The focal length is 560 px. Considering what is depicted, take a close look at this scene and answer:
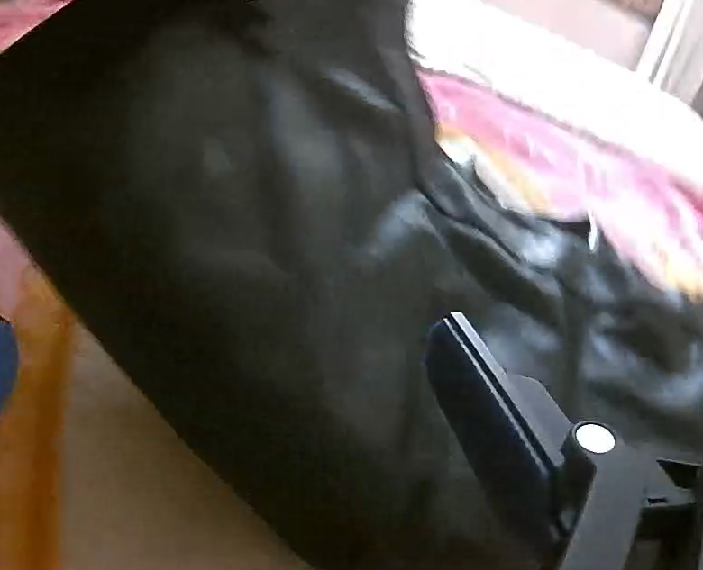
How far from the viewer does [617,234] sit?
47.9 centimetres

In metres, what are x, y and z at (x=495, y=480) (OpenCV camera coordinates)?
(0.028, 0.036, 0.096)

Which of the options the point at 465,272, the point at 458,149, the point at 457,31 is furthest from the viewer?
the point at 457,31

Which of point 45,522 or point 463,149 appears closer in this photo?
point 45,522

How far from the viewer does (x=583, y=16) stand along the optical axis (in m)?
2.38

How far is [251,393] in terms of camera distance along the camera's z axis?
15.7 cm

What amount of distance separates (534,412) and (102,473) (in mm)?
143

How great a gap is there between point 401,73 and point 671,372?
212mm

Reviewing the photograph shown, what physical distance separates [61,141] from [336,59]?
0.12m

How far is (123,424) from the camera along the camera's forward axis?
188 mm

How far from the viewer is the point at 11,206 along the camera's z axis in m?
0.13

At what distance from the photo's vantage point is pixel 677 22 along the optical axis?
210.9cm

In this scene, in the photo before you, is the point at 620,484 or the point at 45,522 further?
the point at 45,522

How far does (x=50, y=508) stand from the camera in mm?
151

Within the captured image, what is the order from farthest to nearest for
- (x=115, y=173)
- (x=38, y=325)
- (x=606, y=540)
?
(x=38, y=325), (x=115, y=173), (x=606, y=540)

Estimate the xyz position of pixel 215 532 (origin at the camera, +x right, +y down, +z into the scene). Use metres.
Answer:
(-0.041, 0.086, 0.173)

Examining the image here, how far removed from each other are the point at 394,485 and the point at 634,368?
0.532 feet

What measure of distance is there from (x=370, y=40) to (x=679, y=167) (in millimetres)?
825

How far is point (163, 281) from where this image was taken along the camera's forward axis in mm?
147

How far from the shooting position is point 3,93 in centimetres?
12.6

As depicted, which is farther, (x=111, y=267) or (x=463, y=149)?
(x=463, y=149)

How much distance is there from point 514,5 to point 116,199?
280.3 centimetres

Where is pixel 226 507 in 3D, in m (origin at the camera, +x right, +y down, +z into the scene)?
(-0.039, 0.079, 0.181)
